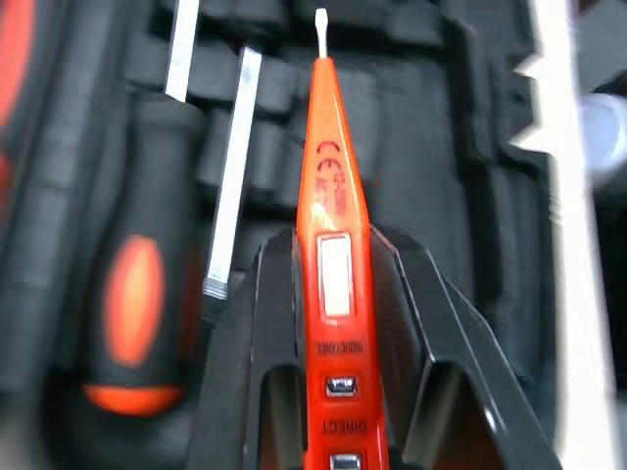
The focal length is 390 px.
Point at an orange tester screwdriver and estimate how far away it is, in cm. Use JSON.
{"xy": [347, 440], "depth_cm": 7.9}
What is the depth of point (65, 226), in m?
0.109
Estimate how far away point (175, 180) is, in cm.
12.2
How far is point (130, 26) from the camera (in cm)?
13.0
